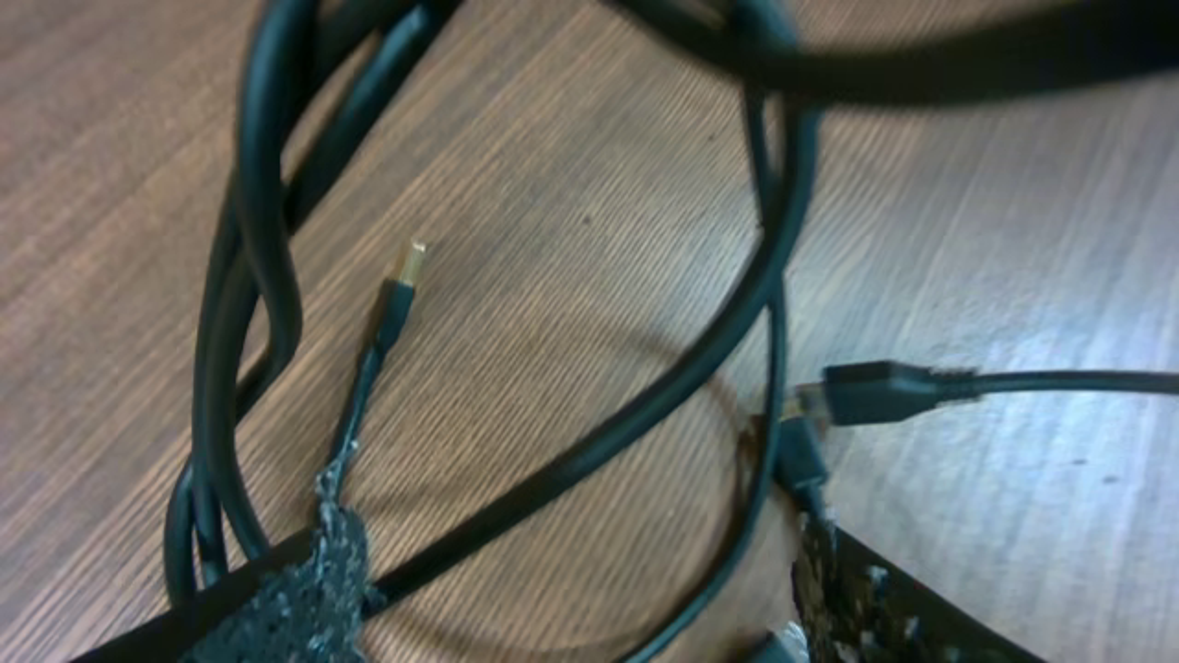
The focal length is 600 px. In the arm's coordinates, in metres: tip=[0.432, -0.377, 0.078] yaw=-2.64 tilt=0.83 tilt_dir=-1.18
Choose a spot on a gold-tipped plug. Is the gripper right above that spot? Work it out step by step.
Gold-tipped plug: pixel (411, 260)
Going straight down, the gripper lands at: (553, 552)
Offset right in the picture: about -0.049 m
Offset up in the picture: about 0.090 m
Picture right, in the arm's axes = (cos(yaw), sin(yaw)) = (cos(-2.64), sin(-2.64)) = (-0.877, -0.481)
Picture up, in the arm's axes = (-sin(yaw), cos(yaw)) = (0.481, -0.877)
Move = offset right * picture right + offset up * picture up = -0.049 * (-0.877, -0.481) + 0.090 * (0.481, -0.877) = (0.086, -0.055) m
Target = tip + move = (0.432, -0.377) + (0.086, -0.055) = (0.518, -0.432) m
Length of the move = sqrt(0.086^2 + (-0.055)^2) = 0.102 m
Lined up (within 0.02 m)? 0.102 >= 0.02, so no
